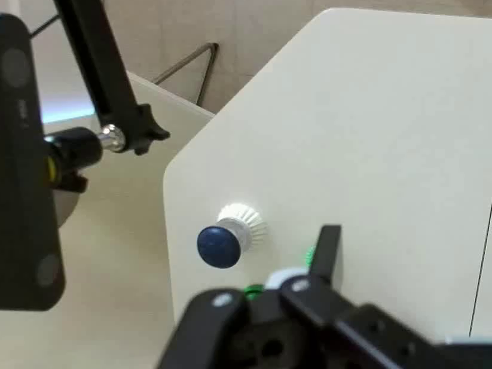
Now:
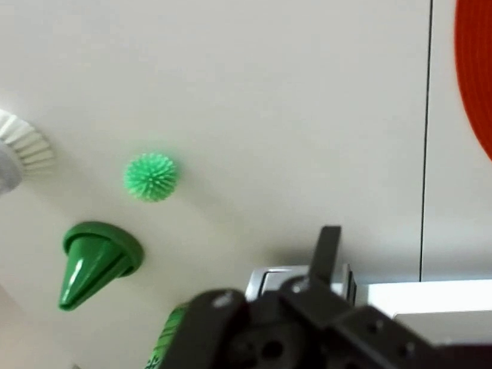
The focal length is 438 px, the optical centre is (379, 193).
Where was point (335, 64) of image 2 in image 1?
[442, 217]
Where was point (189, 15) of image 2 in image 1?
[374, 184]
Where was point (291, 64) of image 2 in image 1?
[419, 214]
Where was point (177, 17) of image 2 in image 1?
[367, 184]
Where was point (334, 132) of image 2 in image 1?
[433, 255]
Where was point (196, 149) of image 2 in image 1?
[349, 253]
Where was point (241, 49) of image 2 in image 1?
[394, 203]
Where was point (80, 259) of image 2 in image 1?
hidden
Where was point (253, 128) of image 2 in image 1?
[387, 246]
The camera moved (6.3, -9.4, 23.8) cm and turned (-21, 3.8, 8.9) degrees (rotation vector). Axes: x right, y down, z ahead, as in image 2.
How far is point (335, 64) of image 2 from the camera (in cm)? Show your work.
Match in image 1: (442, 217)
Lens distortion: small
With the camera's turn undone = (442, 217) rotated by (21, -3.8, -8.9) degrees = (405, 44)
Shift in x = 405 - 335 = 70 px
Pixels from centre = 405 - 379 = 26 px
Depth = (focal length · move right - pixels from centre · move ahead) / shift = (438 · 6.3 - 26 · 23.8) / 70 = (2759.4 - 618.8) / 70 = 2140.6 / 70 = 30.6 cm
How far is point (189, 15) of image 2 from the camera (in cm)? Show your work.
Match in image 1: (374, 184)
Lens distortion: small
With the camera's turn undone = (374, 184) rotated by (21, -3.8, -8.9) degrees = (328, 18)
Shift in x = 328 - 189 = 139 px
Pixels from centre = 328 - 379 = -51 px
Depth = (focal length · move right - pixels from centre · move ahead) / shift = (438 · 6.3 - (-51) · 23.8) / 139 = (2759.4 - (-1213.8)) / 139 = 3973.2 / 139 = 28.6 cm
